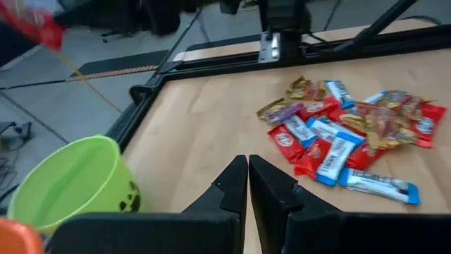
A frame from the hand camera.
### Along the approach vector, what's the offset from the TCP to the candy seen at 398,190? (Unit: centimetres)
15.4

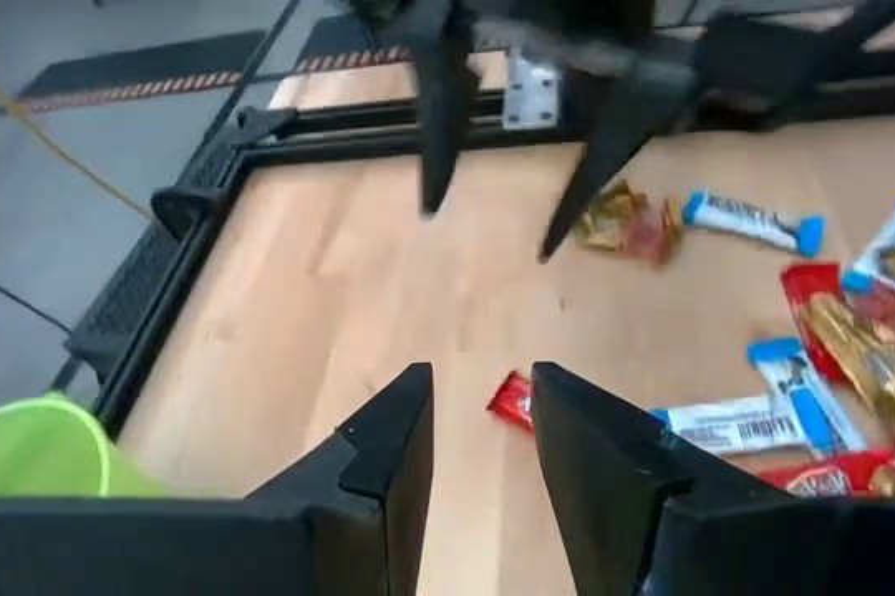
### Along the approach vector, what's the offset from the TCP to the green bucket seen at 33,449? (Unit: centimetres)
16.6

